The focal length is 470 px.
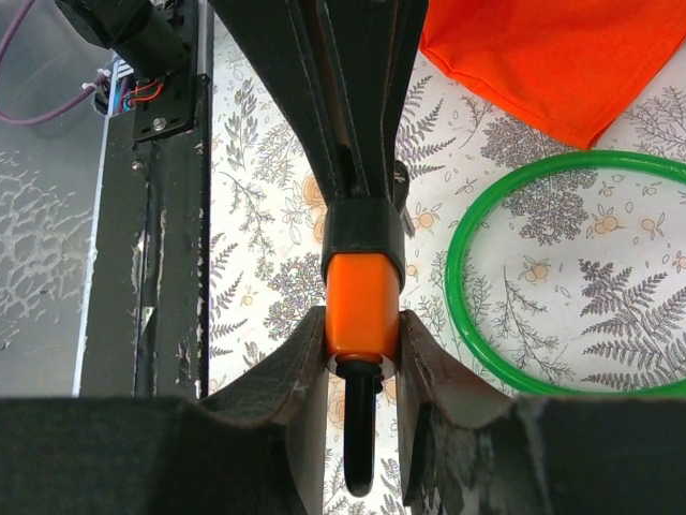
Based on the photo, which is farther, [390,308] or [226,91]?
[226,91]

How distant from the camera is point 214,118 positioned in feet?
1.60

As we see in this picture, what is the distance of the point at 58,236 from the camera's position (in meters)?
0.49

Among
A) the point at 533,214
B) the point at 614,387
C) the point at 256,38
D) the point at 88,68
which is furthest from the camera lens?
the point at 88,68

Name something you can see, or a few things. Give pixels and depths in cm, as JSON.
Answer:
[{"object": "orange lock", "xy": [359, 294], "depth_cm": 11.4}]

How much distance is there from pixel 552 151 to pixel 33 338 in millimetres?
497

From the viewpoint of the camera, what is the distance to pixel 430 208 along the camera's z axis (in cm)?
37.0

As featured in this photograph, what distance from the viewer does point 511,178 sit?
1.128ft

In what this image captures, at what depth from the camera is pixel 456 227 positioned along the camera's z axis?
0.36 metres

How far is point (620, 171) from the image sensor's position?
0.33m

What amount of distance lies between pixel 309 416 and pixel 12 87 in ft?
2.39

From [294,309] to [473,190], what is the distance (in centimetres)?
17.2

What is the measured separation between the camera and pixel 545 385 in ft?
0.95

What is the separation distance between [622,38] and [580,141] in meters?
0.10

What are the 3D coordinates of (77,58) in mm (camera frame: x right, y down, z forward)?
(-335, -251, 601)

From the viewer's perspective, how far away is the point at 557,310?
0.31 meters

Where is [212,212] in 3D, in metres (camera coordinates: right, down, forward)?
(-0.122, -0.042, 0.443)

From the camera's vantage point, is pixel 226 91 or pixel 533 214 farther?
pixel 226 91
